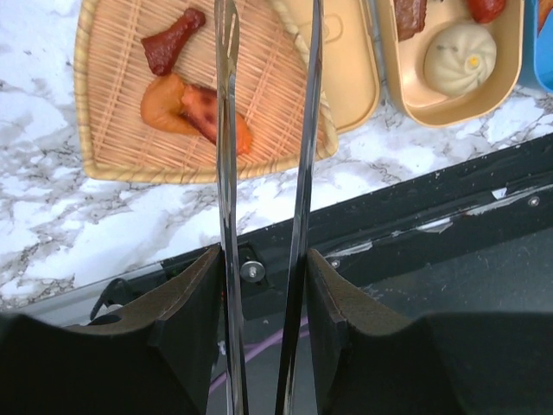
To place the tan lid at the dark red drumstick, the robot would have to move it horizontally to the left in the image.
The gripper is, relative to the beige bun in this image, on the left.
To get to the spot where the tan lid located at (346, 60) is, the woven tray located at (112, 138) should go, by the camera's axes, 21.2 centimeters to the right, 7.0 centimeters up and 0.1 centimeters back.
